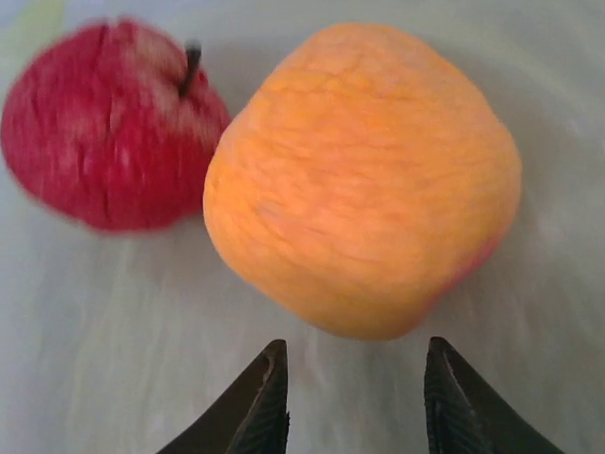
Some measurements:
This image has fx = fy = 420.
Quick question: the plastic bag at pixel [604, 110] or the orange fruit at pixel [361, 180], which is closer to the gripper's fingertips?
the orange fruit
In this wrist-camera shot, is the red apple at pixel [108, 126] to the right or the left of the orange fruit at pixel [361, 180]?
left
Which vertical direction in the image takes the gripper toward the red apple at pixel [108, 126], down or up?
up
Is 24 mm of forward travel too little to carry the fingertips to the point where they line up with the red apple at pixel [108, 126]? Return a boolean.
true
